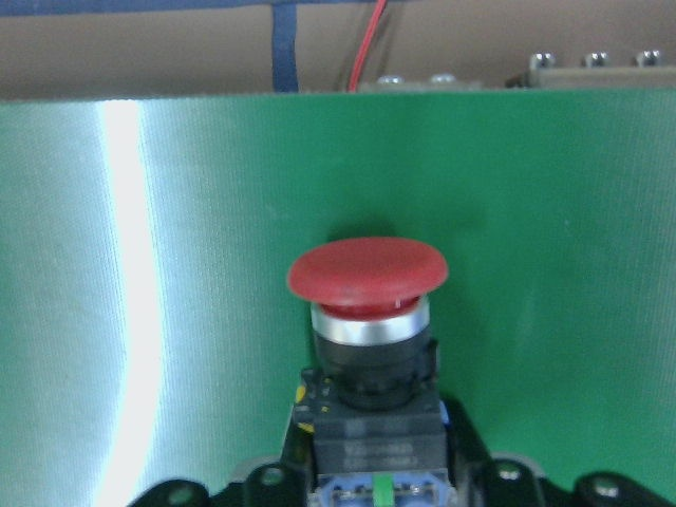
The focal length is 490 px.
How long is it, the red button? Around 40 millimetres long.
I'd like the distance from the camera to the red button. 117 millimetres or so.
